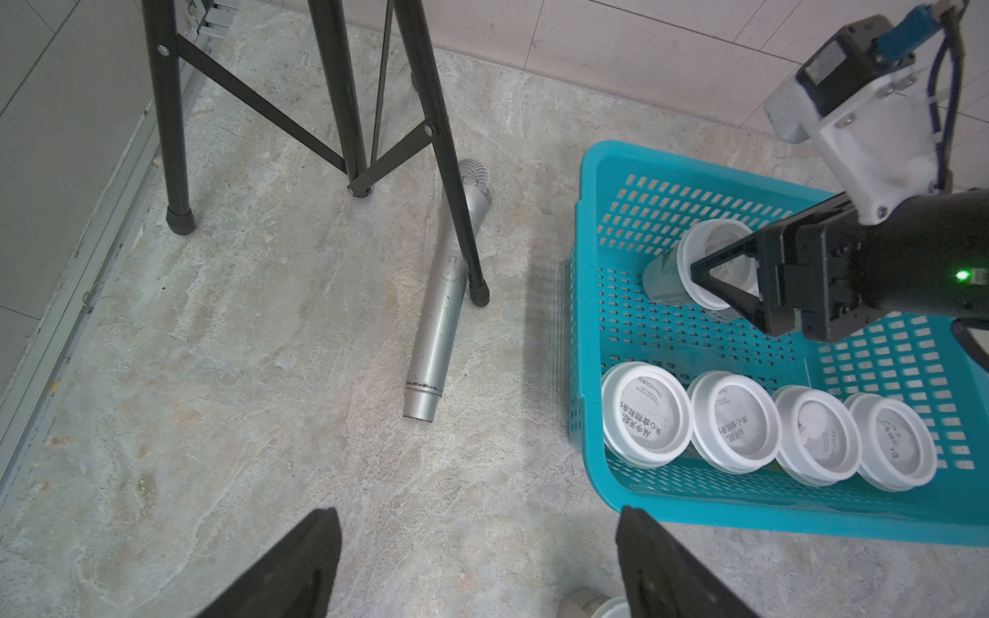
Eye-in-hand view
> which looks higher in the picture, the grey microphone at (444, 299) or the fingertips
The grey microphone at (444, 299).
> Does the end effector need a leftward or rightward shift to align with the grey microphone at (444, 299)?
Left.
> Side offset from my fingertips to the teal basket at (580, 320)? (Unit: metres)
Right 0.066 m.
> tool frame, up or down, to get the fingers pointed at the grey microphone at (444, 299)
Down.
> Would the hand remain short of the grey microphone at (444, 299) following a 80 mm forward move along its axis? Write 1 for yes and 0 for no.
1
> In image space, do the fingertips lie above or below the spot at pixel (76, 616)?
Above.
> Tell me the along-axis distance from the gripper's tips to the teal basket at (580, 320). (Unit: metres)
About 0.143 m.
